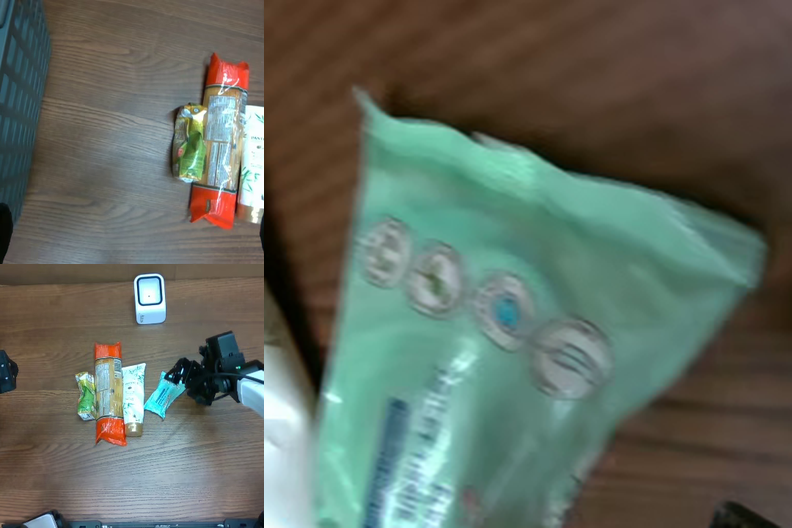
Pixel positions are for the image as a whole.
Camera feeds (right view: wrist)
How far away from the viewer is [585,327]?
0.116m

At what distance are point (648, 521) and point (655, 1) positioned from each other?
10.5 cm

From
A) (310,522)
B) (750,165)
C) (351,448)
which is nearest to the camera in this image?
(750,165)

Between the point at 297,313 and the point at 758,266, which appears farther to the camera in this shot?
the point at 297,313

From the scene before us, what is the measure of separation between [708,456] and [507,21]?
9.4 centimetres

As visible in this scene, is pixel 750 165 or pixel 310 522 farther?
pixel 310 522

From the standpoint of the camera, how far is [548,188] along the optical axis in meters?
0.125

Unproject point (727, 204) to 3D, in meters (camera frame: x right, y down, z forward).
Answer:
(0.033, -0.010, 0.123)

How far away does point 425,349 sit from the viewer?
0.129m

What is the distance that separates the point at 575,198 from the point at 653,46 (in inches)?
1.13

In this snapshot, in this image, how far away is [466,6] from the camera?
136 millimetres

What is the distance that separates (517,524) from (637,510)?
2.9cm

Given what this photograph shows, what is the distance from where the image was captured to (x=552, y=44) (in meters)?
0.129

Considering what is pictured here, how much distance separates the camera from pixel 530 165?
126mm

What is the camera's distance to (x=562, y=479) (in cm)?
14.8

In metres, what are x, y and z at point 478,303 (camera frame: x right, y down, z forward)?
(-0.009, 0.007, 0.124)

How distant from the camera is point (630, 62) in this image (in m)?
0.124

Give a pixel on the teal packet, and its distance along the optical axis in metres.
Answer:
(501,399), 0.124 metres
